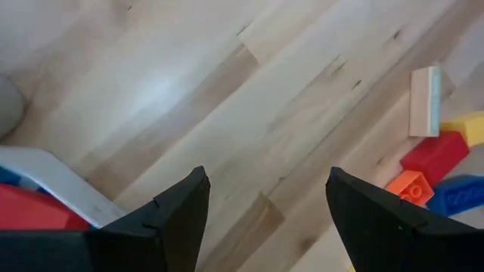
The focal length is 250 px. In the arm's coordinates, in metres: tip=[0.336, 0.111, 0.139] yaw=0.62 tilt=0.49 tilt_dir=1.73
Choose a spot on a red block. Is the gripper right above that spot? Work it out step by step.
Red block: at (439, 153)
Spot straight below the gripper: (223, 169)
Gap right in the image ~ 0.225 m
Gap up in the image ~ 0.016 m
Image right, in the arm's axes = (cos(yaw), sin(yaw)) = (cos(0.62), sin(0.62)) = (0.814, 0.581)
Image up, in the arm's axes = (-sin(yaw), cos(yaw)) = (-0.581, 0.814)
Move = gap right * image right + gap up * image up = 0.225 * (0.814, 0.581) + 0.016 * (-0.581, 0.814) = (0.174, 0.144) m
Target = tip + move = (0.336, 0.111) + (0.174, 0.144) = (0.510, 0.255) m
Length of the move = sqrt(0.174**2 + 0.144**2) = 0.226 m
Lined up (within 0.02 m)? 0.226 >= 0.02, so no
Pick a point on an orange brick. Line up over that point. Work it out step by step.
Orange brick: at (409, 186)
Spot straight below the gripper: (223, 169)
Gap right in the image ~ 0.198 m
Gap up in the image ~ -0.019 m
Image right, in the arm's axes = (cos(yaw), sin(yaw)) = (cos(0.62), sin(0.62)) = (0.814, 0.581)
Image up, in the arm's axes = (-sin(yaw), cos(yaw)) = (-0.581, 0.814)
Move = gap right * image right + gap up * image up = 0.198 * (0.814, 0.581) + (-0.019) * (-0.581, 0.814) = (0.172, 0.100) m
Target = tip + move = (0.336, 0.111) + (0.172, 0.100) = (0.508, 0.211) m
Length of the move = sqrt(0.172**2 + 0.100**2) = 0.199 m
Already lined up (within 0.02 m)? 0.199 >= 0.02, so no
